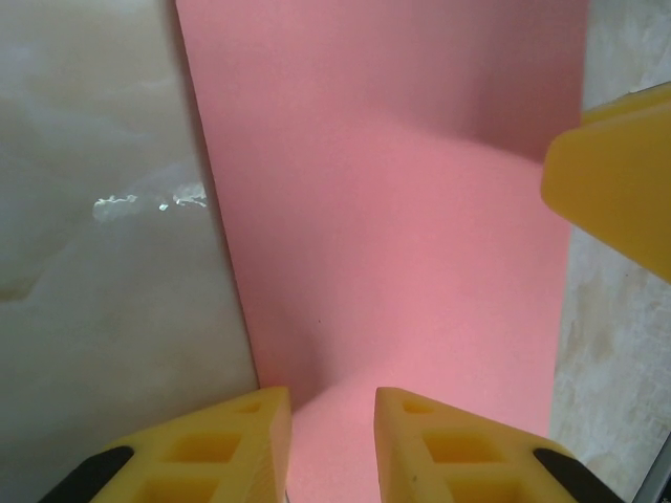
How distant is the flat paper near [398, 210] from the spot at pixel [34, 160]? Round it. approximately 8 cm
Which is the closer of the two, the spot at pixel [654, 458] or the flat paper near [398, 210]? the flat paper near [398, 210]
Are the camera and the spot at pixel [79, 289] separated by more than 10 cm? no
